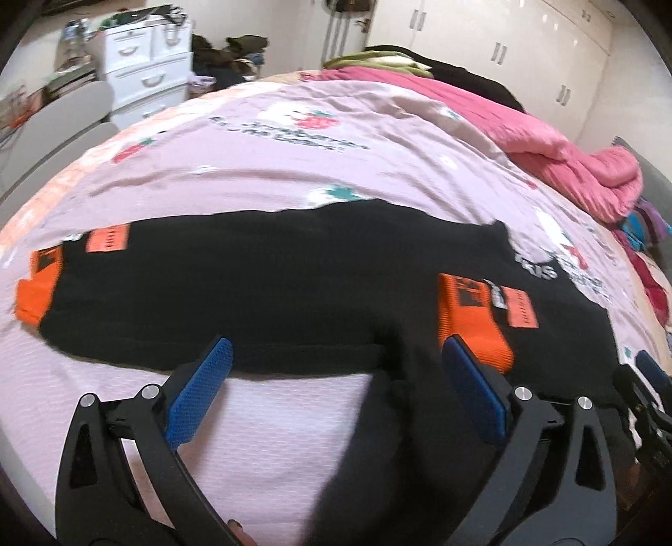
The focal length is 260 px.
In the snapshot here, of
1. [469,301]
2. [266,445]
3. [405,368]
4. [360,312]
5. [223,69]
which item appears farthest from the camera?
[223,69]

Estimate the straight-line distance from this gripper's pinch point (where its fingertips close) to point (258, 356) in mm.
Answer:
46

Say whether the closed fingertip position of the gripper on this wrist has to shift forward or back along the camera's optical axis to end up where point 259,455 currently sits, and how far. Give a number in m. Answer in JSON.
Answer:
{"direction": "back", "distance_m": 0.030}

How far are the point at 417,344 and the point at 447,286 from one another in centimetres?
6.8

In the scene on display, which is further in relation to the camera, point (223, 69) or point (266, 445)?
point (223, 69)

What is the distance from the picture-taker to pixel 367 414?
5.00 inches

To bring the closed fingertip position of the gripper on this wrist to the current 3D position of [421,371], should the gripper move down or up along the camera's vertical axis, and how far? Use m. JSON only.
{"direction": "down", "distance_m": 0.027}

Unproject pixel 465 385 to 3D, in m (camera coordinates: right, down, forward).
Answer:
(0.051, 0.047, 0.085)

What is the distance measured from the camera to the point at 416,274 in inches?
7.67

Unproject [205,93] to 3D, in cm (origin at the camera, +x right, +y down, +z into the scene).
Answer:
(-72.6, -96.3, 106.2)

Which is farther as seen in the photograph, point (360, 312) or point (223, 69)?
point (223, 69)

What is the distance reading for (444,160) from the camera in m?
0.409

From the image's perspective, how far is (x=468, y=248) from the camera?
24.4 centimetres

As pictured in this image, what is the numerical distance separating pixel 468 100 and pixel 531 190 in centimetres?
36.3

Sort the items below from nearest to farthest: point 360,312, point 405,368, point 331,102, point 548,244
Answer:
1. point 405,368
2. point 360,312
3. point 548,244
4. point 331,102

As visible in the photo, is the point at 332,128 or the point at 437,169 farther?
the point at 332,128

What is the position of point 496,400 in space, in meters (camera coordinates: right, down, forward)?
(0.052, 0.043, 0.064)

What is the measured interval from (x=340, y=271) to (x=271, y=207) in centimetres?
9.8

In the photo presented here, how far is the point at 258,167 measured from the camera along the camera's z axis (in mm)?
264

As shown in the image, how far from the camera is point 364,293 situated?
0.171 metres

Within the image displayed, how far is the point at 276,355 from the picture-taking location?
138mm

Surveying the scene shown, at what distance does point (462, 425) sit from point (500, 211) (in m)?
0.350

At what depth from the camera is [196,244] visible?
176mm

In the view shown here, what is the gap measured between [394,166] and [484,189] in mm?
185

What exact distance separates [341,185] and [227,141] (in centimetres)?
17.5

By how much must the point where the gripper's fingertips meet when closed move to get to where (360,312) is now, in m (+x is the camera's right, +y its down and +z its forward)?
(0.016, -0.007, 0.028)

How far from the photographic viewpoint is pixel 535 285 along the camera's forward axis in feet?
0.798
